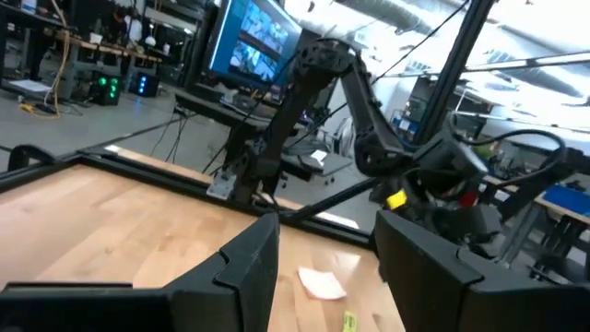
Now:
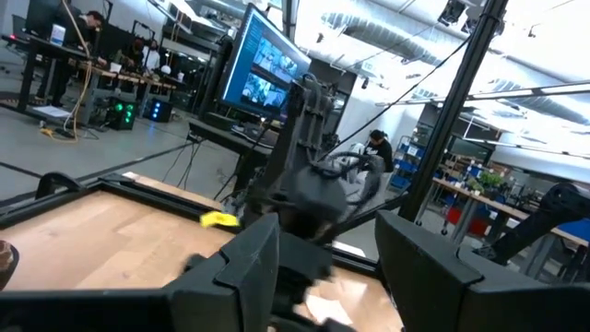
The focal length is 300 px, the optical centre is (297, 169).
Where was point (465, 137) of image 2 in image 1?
[456, 111]
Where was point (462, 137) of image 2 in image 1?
[454, 111]
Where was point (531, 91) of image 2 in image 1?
[525, 62]
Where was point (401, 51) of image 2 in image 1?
[395, 20]
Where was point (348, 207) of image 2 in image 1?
moved
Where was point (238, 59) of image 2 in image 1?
[224, 25]
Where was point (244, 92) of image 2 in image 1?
[232, 61]
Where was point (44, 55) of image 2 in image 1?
[17, 24]
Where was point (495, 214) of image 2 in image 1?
[484, 186]
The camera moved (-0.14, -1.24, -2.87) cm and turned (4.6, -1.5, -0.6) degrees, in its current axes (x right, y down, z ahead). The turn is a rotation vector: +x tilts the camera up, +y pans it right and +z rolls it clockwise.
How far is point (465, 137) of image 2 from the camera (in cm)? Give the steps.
Match in image 1: (456, 111)
Lens distortion: small
Corrected for the turn = (456, 111) rotated by (-4.6, 1.5, 0.6) degrees = (465, 137)
Shift in x = 465 - 465 = 0 px, too small to triangulate
Depth by eye ≈ 525.9 cm
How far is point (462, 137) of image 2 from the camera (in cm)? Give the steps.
Match in image 1: (454, 111)
Lens distortion: small
Corrected for the turn = (454, 111) rotated by (-4.6, 1.5, 0.6) degrees = (463, 137)
Shift in x = 463 - 462 = 1 px, too small to triangulate
Depth by eye ≈ 525.7 cm
